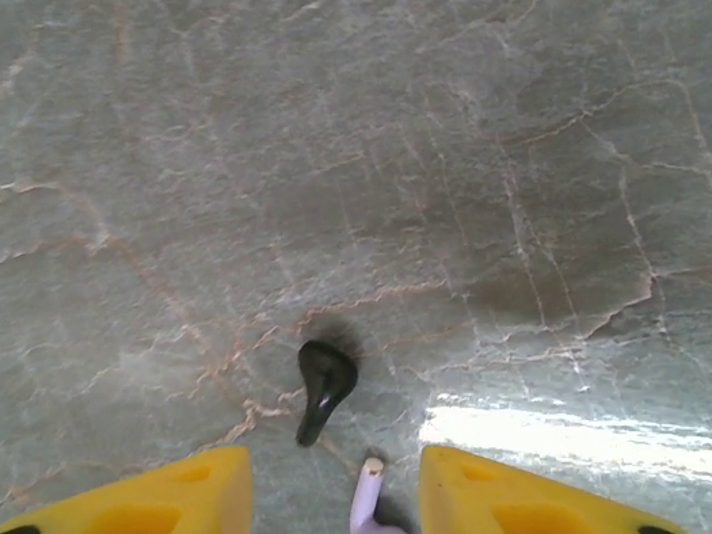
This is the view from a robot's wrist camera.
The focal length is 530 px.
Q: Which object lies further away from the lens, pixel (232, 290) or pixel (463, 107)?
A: Pixel (232, 290)
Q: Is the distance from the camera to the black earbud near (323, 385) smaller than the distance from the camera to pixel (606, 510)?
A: No
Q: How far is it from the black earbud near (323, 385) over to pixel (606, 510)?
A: Approx. 0.073 m
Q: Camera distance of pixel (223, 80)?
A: Approx. 0.127 m
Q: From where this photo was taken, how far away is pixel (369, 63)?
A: Approx. 0.115 m
